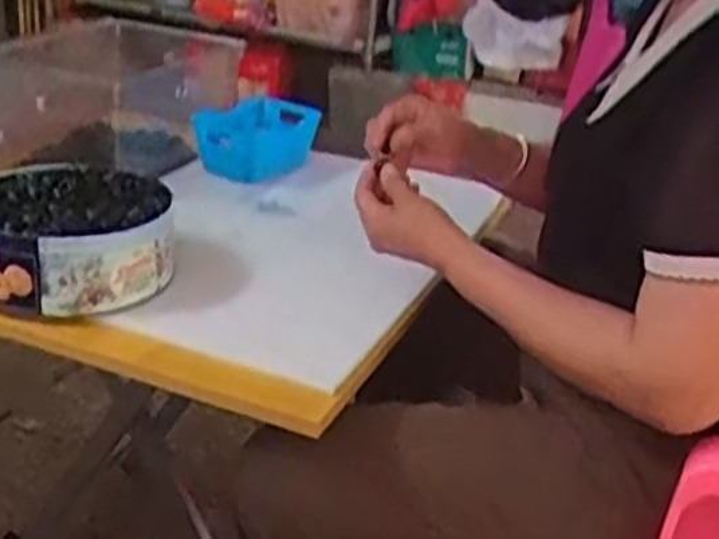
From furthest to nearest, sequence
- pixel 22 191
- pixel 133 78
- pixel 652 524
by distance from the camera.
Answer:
1. pixel 133 78
2. pixel 22 191
3. pixel 652 524

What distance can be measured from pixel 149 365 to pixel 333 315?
12.27 inches

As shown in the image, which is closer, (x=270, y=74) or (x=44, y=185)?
(x=44, y=185)

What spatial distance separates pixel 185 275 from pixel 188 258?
0.022 metres

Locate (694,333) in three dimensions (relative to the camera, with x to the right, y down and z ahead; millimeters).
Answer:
(258, 49, 761)

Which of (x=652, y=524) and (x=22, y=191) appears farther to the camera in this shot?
(x=22, y=191)

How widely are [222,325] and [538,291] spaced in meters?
0.456

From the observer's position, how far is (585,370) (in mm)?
813

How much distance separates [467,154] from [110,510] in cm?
62.6

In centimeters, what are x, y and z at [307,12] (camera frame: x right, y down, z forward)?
(-12.6, -62.9, 240.7)

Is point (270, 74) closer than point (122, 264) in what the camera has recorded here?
No

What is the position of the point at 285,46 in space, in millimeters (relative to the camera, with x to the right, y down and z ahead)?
(-187, -560, 2464)

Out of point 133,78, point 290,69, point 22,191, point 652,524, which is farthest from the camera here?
point 290,69

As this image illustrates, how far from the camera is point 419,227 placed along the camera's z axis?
848mm

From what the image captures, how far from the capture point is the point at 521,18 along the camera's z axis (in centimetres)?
218.6

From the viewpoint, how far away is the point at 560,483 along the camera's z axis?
79.9cm

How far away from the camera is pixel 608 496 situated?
794 mm

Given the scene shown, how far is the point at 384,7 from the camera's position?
225.7cm

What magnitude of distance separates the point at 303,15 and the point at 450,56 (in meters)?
0.376

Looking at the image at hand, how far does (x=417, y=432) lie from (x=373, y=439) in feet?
0.124

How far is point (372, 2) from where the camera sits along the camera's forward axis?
225.2cm

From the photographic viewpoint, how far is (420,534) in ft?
2.644

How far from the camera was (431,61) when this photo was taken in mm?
2410
